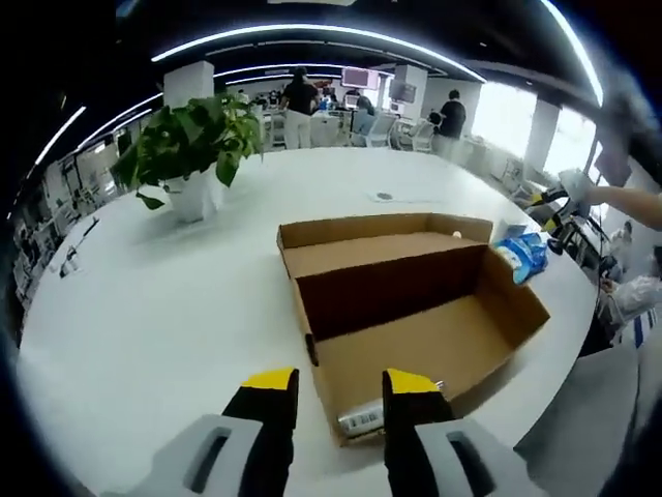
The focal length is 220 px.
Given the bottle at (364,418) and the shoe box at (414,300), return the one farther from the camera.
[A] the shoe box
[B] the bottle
[A] the shoe box
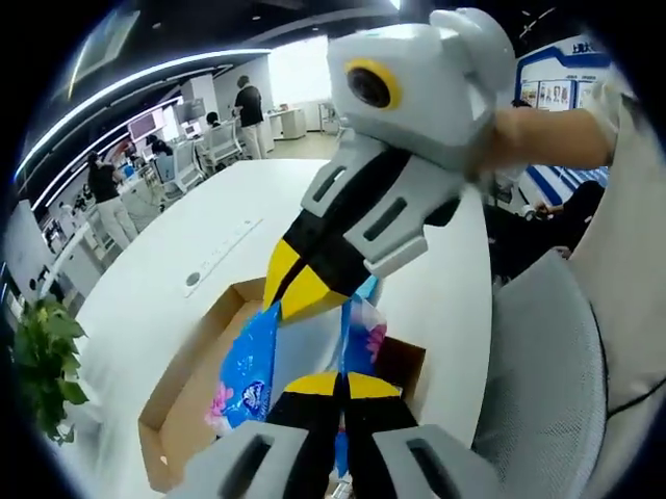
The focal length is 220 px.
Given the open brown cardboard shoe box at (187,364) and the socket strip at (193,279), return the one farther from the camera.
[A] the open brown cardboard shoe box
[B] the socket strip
[B] the socket strip
